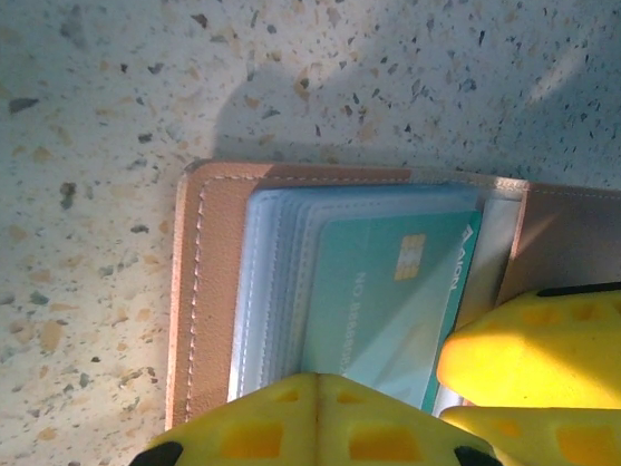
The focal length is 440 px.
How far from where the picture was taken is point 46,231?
0.068m

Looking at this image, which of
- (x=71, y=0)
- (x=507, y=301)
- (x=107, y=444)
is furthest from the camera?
(x=507, y=301)

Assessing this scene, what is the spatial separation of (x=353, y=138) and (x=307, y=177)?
0.059 ft

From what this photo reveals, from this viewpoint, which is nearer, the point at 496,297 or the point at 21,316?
the point at 21,316

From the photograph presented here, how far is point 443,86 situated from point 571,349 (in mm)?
76

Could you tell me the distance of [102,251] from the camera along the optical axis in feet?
0.242

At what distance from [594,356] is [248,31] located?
114 millimetres

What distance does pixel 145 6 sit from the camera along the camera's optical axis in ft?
0.219

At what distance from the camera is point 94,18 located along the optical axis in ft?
0.208

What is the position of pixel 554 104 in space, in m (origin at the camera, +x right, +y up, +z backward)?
(0.081, 0.043, -0.144)

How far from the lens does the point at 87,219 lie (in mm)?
71

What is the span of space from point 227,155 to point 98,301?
0.035 metres

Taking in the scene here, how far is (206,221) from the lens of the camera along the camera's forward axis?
0.257 ft

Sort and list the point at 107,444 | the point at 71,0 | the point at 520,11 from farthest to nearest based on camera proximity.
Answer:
the point at 520,11
the point at 107,444
the point at 71,0

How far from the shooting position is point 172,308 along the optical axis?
8.3 cm

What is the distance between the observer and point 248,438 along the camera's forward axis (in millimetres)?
71

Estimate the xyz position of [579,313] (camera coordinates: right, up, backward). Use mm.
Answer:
(77, -23, -124)

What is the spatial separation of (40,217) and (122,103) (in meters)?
0.022

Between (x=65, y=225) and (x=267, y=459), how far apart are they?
48 mm

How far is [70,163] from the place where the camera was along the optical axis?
0.220ft

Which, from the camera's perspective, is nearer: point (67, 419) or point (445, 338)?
point (67, 419)

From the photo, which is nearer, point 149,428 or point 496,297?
point 149,428

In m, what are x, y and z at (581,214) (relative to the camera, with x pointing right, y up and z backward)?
(0.094, 0.006, -0.149)
